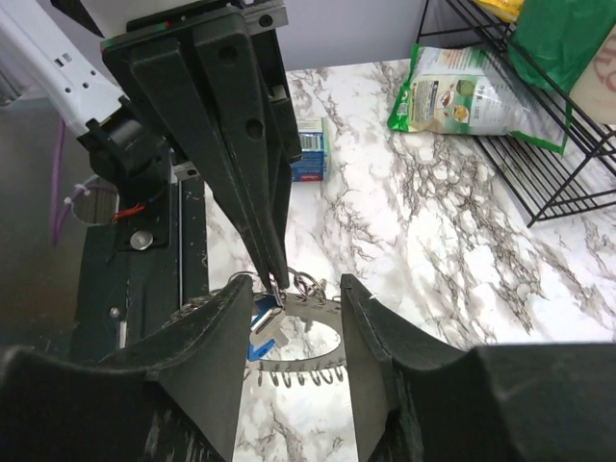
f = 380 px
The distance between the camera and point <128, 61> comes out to 15 centimetres.
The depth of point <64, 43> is 39 centimetres.
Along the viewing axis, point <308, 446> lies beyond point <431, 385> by 34 centimetres.
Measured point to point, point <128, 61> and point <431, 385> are 16 centimetres apart.
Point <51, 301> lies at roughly 47 centimetres from the camera.
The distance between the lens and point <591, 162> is 60 centimetres.
